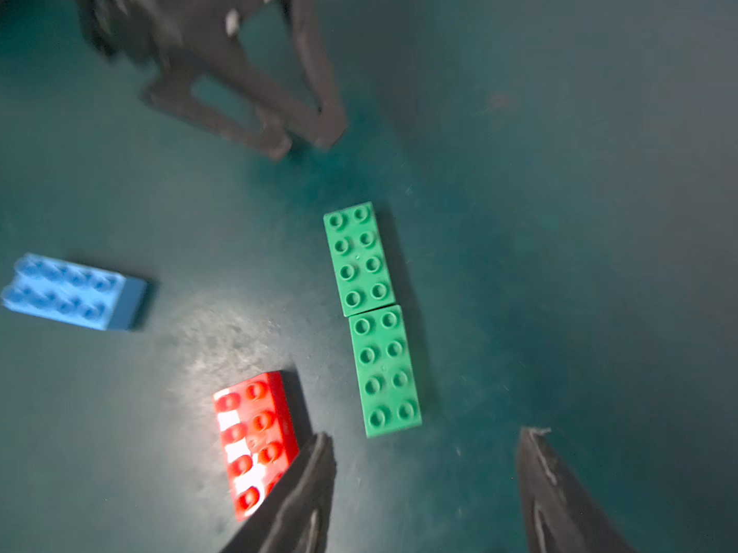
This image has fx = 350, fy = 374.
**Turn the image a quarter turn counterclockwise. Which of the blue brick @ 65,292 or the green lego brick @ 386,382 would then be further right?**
the green lego brick

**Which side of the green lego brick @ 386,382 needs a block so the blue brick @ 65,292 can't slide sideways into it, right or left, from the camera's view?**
left

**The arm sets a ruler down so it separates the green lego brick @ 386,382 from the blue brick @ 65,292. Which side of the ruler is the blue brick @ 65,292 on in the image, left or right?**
left

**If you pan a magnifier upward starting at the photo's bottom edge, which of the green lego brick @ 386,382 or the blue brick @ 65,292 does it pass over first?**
the green lego brick

